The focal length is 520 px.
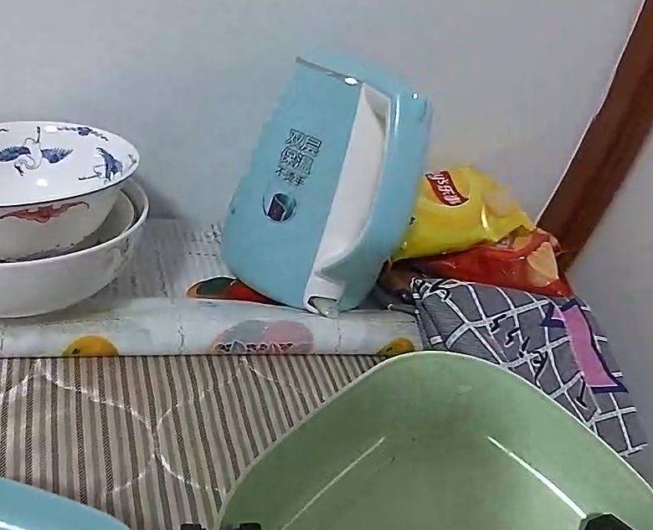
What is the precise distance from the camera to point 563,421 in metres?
0.166

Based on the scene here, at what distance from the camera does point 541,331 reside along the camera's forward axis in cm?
46.9

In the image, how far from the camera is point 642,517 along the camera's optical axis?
144mm

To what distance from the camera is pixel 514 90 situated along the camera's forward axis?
585mm

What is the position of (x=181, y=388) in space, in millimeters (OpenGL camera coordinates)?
(-97, -82, -329)

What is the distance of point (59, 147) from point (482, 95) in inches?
17.94

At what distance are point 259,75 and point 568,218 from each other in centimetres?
48.4

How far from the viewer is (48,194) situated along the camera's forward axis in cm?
39.1

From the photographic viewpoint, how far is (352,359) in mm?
422

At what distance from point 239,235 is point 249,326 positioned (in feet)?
0.309

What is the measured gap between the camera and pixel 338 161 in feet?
1.244

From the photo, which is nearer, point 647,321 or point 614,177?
point 647,321

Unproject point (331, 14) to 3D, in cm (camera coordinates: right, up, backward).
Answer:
(1.7, 24.4, -45.7)

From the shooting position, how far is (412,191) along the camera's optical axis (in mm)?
341

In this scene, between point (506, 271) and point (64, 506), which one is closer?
point (64, 506)

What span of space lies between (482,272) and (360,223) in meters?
0.205

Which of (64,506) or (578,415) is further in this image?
(578,415)
